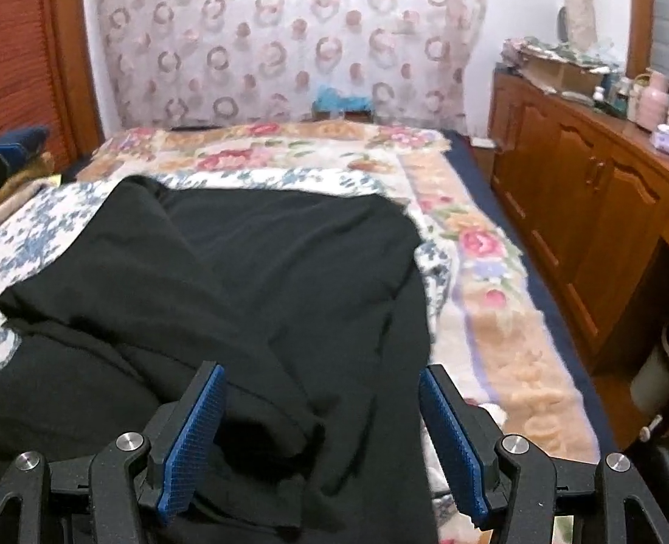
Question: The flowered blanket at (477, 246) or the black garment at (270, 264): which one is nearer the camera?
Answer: The black garment is in front.

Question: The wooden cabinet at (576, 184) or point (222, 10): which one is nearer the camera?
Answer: The wooden cabinet at (576, 184) is in front.

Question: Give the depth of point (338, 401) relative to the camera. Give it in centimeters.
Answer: Looks like 17.8 centimeters.

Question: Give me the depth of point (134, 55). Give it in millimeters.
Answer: 1779 millimeters or so.

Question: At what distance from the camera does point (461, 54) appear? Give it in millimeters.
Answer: Approximately 1751 millimeters.

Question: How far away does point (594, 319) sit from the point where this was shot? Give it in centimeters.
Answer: Approximately 105.5 centimeters.

